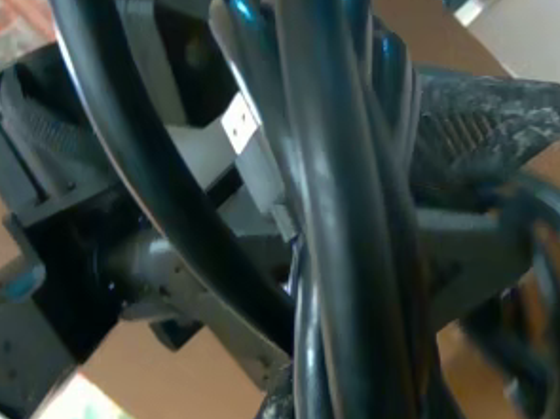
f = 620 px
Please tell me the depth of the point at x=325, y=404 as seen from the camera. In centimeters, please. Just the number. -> 6.8
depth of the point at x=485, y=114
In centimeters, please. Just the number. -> 19.0
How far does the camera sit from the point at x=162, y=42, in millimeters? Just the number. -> 178
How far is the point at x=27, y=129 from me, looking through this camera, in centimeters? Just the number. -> 24.9
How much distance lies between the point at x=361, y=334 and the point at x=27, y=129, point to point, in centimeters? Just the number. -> 21.6
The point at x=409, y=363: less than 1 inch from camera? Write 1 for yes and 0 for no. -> 0
